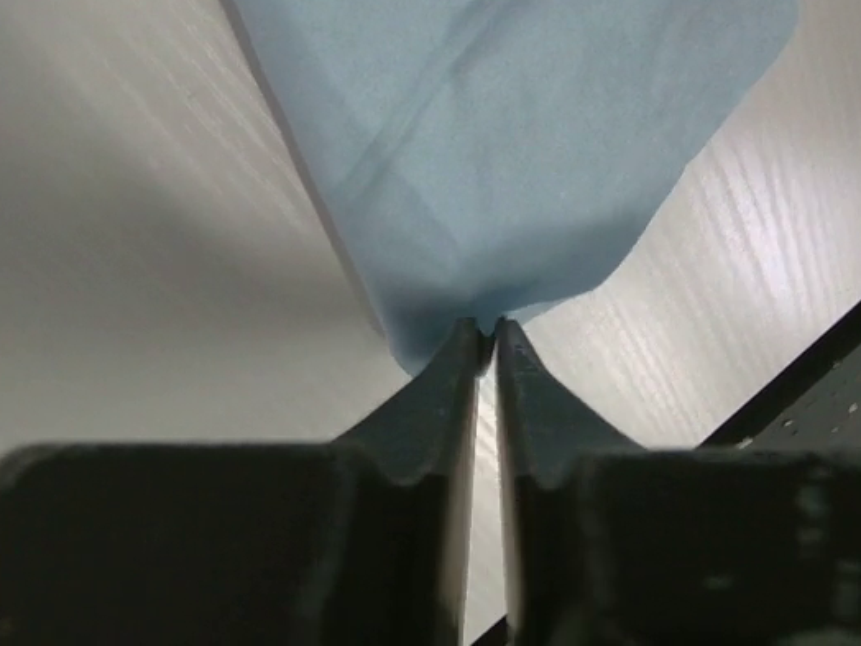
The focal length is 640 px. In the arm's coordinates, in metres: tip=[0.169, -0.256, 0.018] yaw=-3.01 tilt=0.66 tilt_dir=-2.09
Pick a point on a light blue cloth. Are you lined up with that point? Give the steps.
Light blue cloth: at (505, 45)
Spot straight below the gripper: (466, 313)
Error right in the picture ≈ 0.009 m
Error up in the picture ≈ 0.062 m
Picture right, in the arm's axes = (cos(yaw), sin(yaw)) = (cos(-3.01), sin(-3.01)) = (-0.991, -0.131)
Picture up, in the arm's axes = (-sin(yaw), cos(yaw)) = (0.131, -0.991)
Move = error right × picture right + error up × picture up = 0.009 × (-0.991, -0.131) + 0.062 × (0.131, -0.991) = (-0.001, -0.063) m
Target = tip + move = (0.169, -0.256) + (-0.001, -0.063) = (0.168, -0.319) m
Distance to move = √((-0.001)² + (-0.063)²) = 0.063 m
Lined up (within 0.02 m)? 0.063 ≥ 0.02, so no
